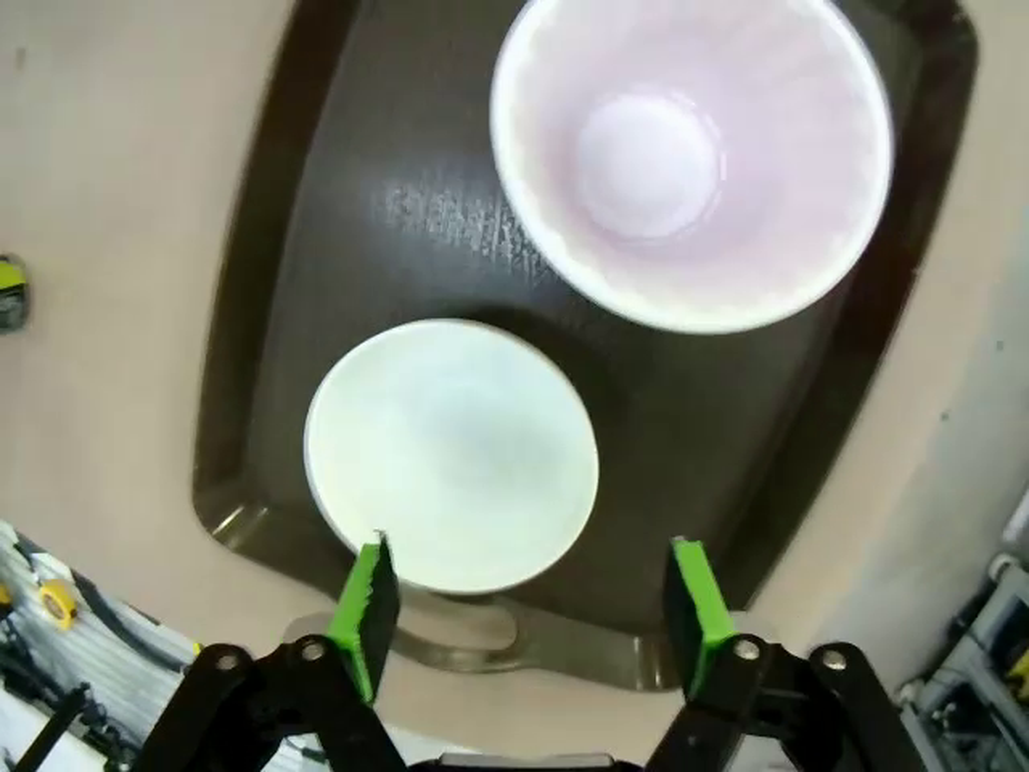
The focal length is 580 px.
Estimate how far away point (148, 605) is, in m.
0.338
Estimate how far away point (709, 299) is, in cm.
14.1
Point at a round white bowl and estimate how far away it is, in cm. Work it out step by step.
Pixel: (452, 455)
Endpoints: (327, 375), (578, 535)
Size in the image = √((578 - 327)² + (535 - 375)²) = 298 px
True size ≈ 11.5 cm
Distance from the camera = focal length × true size / size in the image = 580 × 11.5 / 298 = 22.4 cm
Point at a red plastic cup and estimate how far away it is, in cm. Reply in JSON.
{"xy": [692, 161], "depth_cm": 21.7}
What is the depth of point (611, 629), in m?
0.306
